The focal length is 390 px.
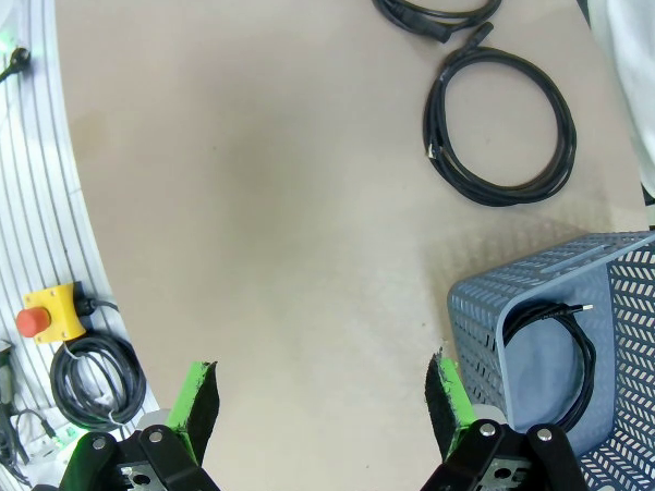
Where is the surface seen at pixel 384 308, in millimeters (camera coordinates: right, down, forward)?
(52, 58, 358)

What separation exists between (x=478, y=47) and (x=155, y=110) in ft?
1.055

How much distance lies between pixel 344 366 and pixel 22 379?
547 mm

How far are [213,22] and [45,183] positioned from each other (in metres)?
0.354

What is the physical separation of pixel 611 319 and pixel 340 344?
322mm

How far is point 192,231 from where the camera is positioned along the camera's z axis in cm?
34.5

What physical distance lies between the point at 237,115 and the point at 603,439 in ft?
1.913

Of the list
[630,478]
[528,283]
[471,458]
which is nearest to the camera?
[471,458]

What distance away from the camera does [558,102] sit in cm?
34.5

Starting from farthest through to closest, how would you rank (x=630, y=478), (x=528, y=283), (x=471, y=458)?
(x=630, y=478), (x=528, y=283), (x=471, y=458)

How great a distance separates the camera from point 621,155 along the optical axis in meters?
0.361

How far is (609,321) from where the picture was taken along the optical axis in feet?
1.215

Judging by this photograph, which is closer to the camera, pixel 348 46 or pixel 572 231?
pixel 348 46

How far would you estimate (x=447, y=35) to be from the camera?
0.315 metres

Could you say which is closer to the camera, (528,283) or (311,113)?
(528,283)

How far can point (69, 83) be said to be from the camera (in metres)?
0.327

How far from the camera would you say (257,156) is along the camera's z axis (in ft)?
1.127

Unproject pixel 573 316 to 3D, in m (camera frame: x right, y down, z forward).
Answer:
(0.264, 0.074, 0.360)

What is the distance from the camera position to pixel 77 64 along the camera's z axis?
0.327 m

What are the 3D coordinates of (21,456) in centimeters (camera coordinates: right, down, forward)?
(-53.2, 36.1, 45.7)

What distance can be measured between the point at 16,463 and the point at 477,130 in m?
0.878

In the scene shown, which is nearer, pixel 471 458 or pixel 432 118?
pixel 471 458

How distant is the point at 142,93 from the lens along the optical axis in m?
0.333
